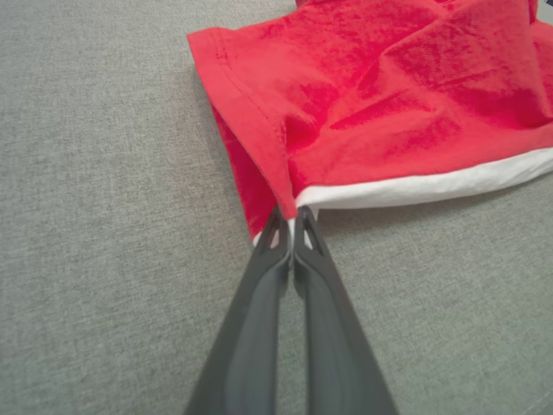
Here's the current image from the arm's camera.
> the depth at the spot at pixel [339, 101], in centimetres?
16 cm.
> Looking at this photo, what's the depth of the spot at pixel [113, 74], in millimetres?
161 mm.
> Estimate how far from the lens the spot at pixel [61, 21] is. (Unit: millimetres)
185 mm.
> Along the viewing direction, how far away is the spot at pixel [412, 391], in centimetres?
12 cm.
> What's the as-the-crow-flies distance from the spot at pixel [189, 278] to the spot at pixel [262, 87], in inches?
4 in.
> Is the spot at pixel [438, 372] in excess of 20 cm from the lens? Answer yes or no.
No.
